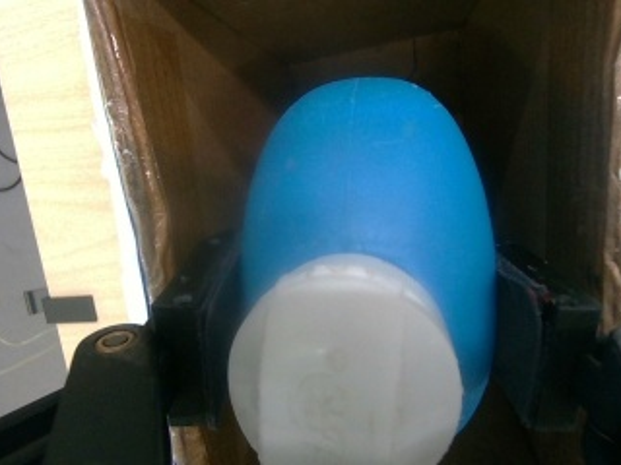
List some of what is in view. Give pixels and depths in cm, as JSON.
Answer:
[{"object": "white cap", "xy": [344, 365], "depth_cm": 6.0}, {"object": "blue bottle", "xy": [369, 212], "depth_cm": 7.4}]

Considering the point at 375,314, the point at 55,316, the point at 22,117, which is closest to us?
the point at 375,314

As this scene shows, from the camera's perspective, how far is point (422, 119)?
8.3cm

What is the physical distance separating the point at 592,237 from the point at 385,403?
0.05 m

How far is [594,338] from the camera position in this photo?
0.07 m

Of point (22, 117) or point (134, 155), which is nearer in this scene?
point (134, 155)

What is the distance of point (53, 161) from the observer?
0.998 ft

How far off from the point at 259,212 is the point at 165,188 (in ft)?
0.10

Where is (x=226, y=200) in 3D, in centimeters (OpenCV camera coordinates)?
(-2.4, -0.9, 12.1)

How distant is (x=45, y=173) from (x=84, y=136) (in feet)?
0.15

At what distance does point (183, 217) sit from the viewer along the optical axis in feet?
0.30

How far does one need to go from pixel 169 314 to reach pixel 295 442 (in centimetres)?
2.8

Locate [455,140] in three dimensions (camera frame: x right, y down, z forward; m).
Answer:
(0.029, -0.019, 0.085)

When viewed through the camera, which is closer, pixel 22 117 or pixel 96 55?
pixel 96 55

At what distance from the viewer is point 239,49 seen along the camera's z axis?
0.15 metres

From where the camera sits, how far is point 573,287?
0.07 meters

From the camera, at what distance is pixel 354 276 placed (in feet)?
0.21

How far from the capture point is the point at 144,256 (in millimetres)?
96
